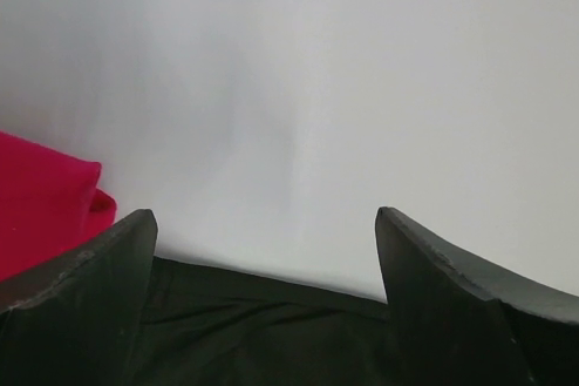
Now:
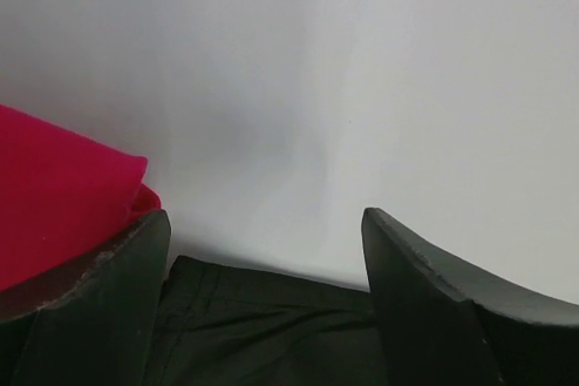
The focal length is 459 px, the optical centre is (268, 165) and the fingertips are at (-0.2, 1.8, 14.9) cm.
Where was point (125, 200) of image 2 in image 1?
[82, 201]
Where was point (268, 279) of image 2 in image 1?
[221, 275]
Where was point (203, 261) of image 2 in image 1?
[160, 258]
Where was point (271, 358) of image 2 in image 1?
[226, 349]
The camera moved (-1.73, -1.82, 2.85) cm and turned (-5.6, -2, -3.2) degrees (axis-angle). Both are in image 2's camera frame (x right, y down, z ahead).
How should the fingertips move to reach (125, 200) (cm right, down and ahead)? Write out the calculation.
Match in image 1: (82, 201)
Lens distortion: small
With the camera's turn undone = (82, 201) rotated by (5.6, 2, 3.2) degrees = (100, 146)
Shift in y = 146 − 200 = -54 px
Pixels from centre = 146 − 165 = -19 px
Depth = (focal length × move down − pixels from centre × move ahead) / shift = (459 × (-1.82) − (-19) × 2.85) / (-54) = (-835.38 − (-54.15)) / (-54) = -781.23 / (-54) = 14.5 cm
Right of the camera = (x − centre x) × depth / focal length = (125 − 268) × 14.5 / 459 = -4.5 cm
Down from the camera = (y − centre y) × depth / focal length = (200 − 165) × 14.5 / 459 = 1.1 cm
From the fingertips = (right, down, depth) − fingertips = (-4.5, 1.1, 14.5) − (-0.2, 1.8, 14.9) = (-4.3, -0.7, -0.4) cm
If I closed now, would that point be between the fingertips? maybe
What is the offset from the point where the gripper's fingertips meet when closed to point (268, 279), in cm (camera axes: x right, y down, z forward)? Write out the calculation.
Match in image 1: (221, 275)
Lens distortion: small
With the camera's turn undone = (221, 275) rotated by (5.6, 2, 3.2) degrees = (233, 226)
Shift in y = 226 − 279 = -53 px
Pixels from centre = 226 − 165 = 61 px
Depth = (focal length × move down − pixels from centre × move ahead) / shift = (459 × (-1.82) − 61 × 2.85) / (-53) = (-835.38 − 173.85) / (-53) = -1009.23 / (-53) = 19.0 cm
Right of the camera = (x − centre x) × depth / focal length = (268 − 268) × 19.0 / 459 = 0.0 cm
Down from the camera = (y − centre y) × depth / focal length = (279 − 165) × 19.0 / 459 = 4.7 cm
From the fingertips = (right, down, depth) − fingertips = (0.0, 4.7, 19.0) − (-0.2, 1.8, 14.9) = (0.2, 2.9, 4.1) cm
If I closed now, would that point be between the fingertips? no
